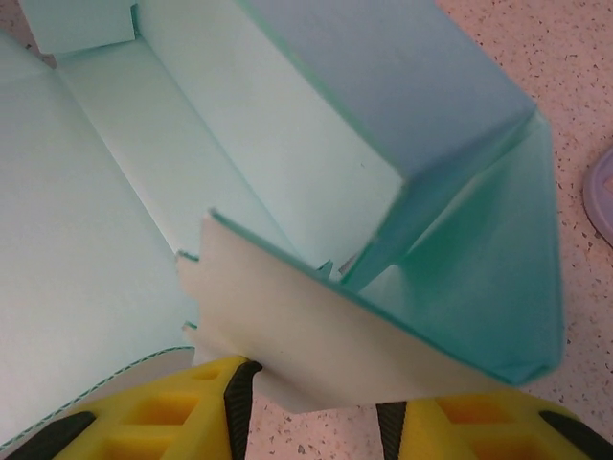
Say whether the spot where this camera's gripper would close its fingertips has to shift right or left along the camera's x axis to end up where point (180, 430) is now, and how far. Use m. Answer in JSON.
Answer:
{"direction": "left", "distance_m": 0.021}

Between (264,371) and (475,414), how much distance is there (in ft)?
0.170

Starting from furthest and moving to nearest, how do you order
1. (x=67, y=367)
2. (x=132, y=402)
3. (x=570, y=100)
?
(x=570, y=100)
(x=67, y=367)
(x=132, y=402)

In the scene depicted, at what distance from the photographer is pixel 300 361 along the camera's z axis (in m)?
0.080

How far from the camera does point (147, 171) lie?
18.0 cm

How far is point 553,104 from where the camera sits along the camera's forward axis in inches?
10.18

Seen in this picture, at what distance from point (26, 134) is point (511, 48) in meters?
0.308

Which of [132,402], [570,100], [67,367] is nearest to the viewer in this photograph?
[132,402]

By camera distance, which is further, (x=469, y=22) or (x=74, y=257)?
(x=469, y=22)

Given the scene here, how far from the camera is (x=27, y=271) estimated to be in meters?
0.164

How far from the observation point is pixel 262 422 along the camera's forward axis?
0.179 metres

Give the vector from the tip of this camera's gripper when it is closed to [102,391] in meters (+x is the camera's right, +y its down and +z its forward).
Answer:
(-0.090, 0.033, 0.066)

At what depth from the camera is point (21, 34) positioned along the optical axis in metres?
0.216

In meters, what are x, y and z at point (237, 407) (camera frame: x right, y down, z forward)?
(-0.015, 0.036, 0.077)

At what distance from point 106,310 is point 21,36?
6.88 inches

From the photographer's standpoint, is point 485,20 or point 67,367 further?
point 485,20

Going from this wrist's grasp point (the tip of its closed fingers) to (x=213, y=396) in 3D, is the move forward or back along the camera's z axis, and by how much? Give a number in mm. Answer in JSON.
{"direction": "back", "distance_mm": 25}

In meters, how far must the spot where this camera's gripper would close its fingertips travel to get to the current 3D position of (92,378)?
0.117

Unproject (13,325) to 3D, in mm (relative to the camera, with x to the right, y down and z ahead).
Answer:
(-124, 39, 156)

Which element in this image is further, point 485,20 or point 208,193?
point 485,20

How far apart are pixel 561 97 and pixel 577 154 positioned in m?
0.045

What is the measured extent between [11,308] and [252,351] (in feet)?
0.434

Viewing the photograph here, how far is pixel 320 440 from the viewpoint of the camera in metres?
0.180

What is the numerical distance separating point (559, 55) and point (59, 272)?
34.8cm

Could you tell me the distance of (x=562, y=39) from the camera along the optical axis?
0.909 ft

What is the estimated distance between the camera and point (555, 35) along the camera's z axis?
277 mm

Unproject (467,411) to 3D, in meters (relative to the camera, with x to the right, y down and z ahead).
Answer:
(0.030, 0.034, 0.070)
